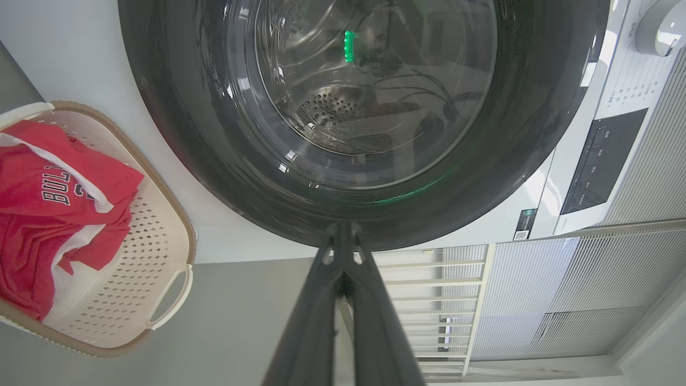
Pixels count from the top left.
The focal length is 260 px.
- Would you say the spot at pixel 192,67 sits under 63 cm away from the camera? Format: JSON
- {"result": true}
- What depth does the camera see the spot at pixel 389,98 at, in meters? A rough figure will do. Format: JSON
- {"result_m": 0.37}
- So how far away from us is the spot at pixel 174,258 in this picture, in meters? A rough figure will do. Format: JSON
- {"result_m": 0.47}
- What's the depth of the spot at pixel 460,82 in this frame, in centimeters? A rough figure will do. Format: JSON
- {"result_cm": 32}
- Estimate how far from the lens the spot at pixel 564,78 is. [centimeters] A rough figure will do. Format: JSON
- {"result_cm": 26}
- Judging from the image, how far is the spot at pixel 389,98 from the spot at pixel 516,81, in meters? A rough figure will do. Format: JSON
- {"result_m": 0.15}
